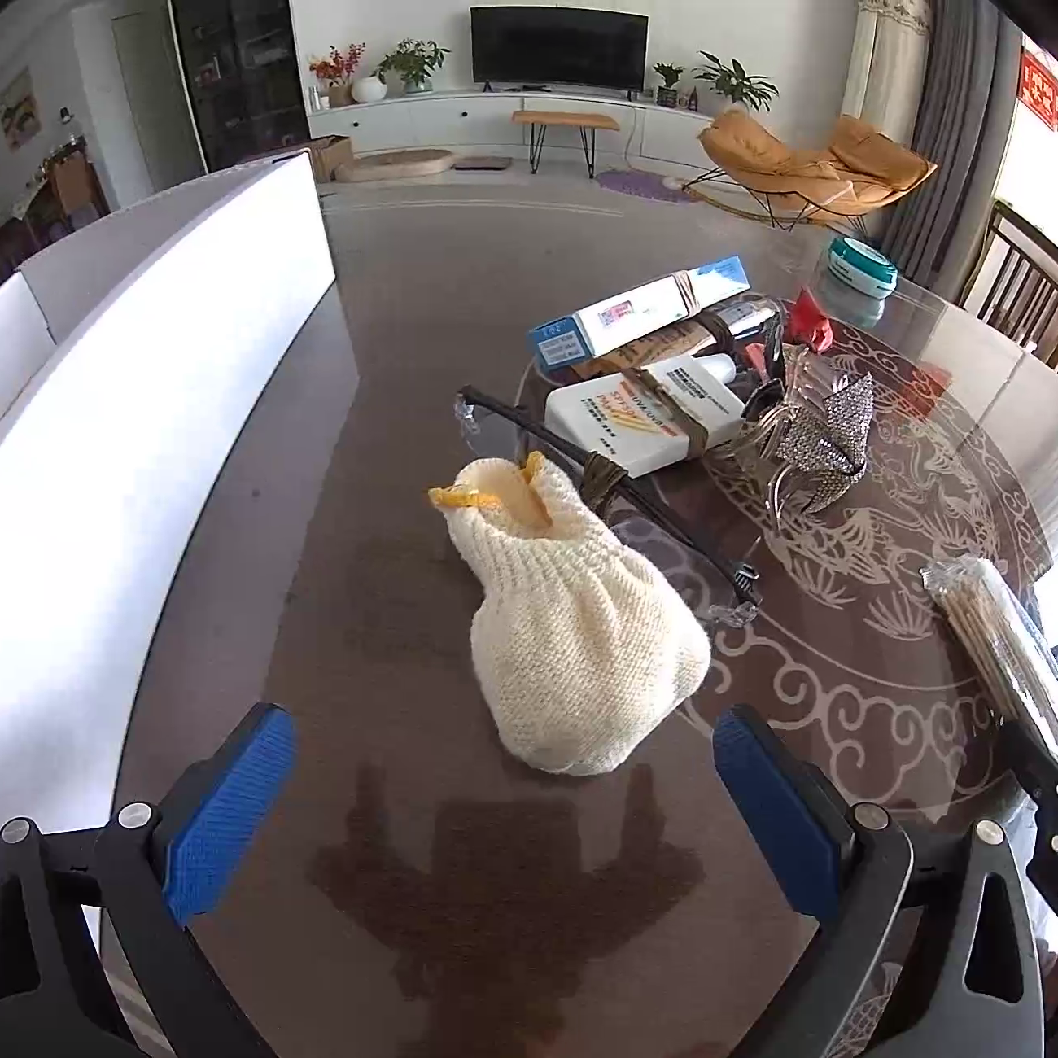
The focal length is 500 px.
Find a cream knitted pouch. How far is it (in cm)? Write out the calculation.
Position in the image: (570, 619)
Edges: (474, 666), (629, 547)
Size in the image = sqrt((629 - 474)^2 + (666 - 547)^2) = 195 px
Physical size: about 5.3 cm
Distance = focal length * physical size / size in the image = 500 * 5.3 / 195 = 13.6 cm
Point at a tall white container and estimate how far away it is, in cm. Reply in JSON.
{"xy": [107, 408], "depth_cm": 12.5}
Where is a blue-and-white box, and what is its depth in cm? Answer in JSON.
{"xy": [644, 314], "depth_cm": 20.5}
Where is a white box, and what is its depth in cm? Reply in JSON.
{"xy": [644, 416], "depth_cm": 19.5}
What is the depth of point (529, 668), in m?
0.12
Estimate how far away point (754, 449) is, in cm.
16.2
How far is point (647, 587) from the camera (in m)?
0.13
